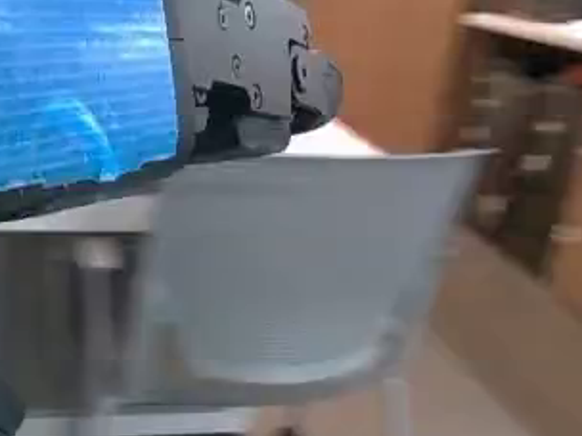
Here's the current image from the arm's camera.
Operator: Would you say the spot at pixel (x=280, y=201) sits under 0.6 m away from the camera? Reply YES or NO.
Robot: NO
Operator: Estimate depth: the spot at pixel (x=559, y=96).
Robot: By my estimate, the spot at pixel (x=559, y=96) is 2.48 m from the camera.
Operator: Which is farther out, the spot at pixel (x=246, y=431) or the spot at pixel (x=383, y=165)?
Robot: For the spot at pixel (x=246, y=431) versus the spot at pixel (x=383, y=165), the deeper object is the spot at pixel (x=246, y=431).
